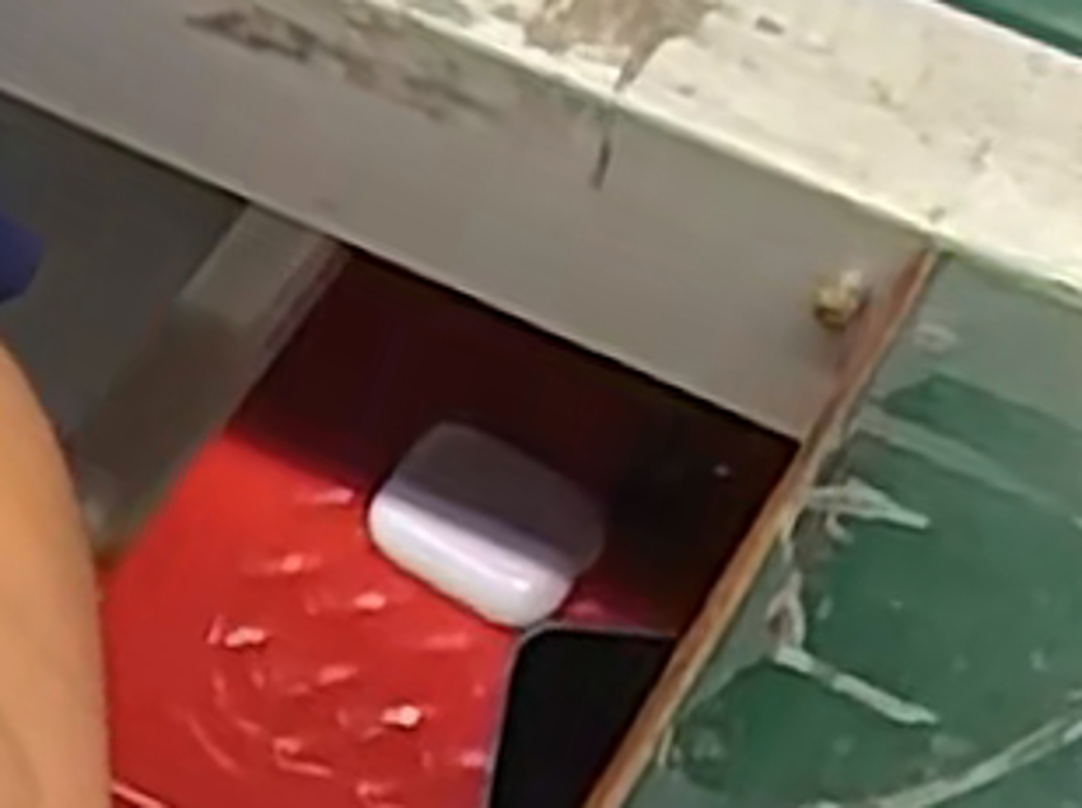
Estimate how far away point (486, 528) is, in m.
0.585
